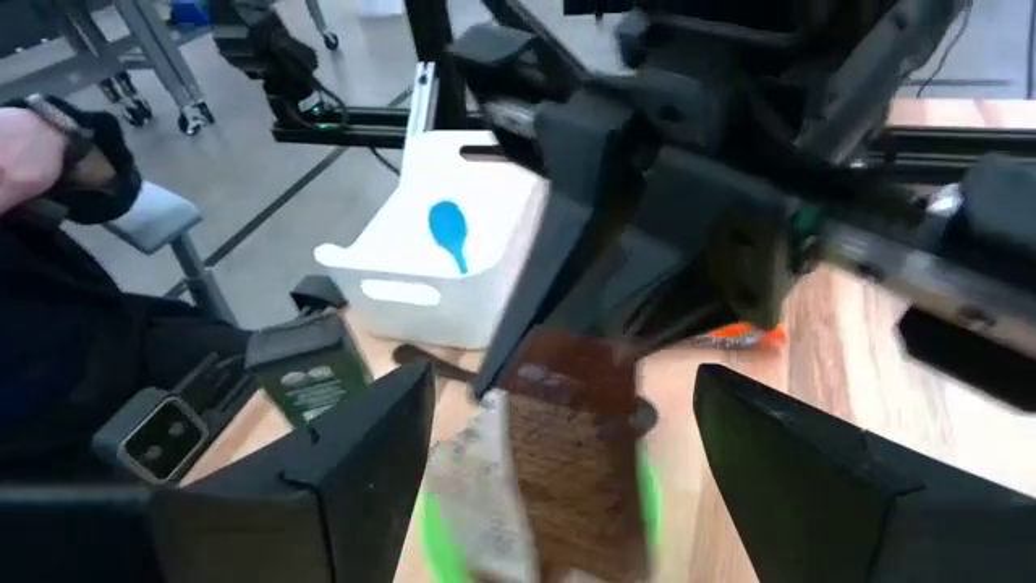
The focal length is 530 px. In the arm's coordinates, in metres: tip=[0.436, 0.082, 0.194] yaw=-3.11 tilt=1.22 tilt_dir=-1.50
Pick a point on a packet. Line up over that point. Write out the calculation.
Packet: at (570, 454)
Spot straight below the gripper: (572, 428)
Error right in the picture: about -0.001 m
Error up in the picture: about -0.003 m
Picture right, in the arm's axes = (cos(yaw), sin(yaw)) = (cos(-3.11), sin(-3.11)) = (-1.000, -0.032)
Picture up, in the arm's axes = (-sin(yaw), cos(yaw)) = (0.032, -1.000)
Move = error right * picture right + error up * picture up = -0.001 * (-1.000, -0.032) + (-0.003) * (0.032, -1.000) = (0.001, 0.003) m
Target = tip + move = (0.436, 0.082) + (0.001, 0.003) = (0.437, 0.085) m
Distance to move = sqrt(0.001^2 + 0.003^2) = 0.003 m
Lined up already (within 0.02 m)? 0.003 < 0.02, so yes
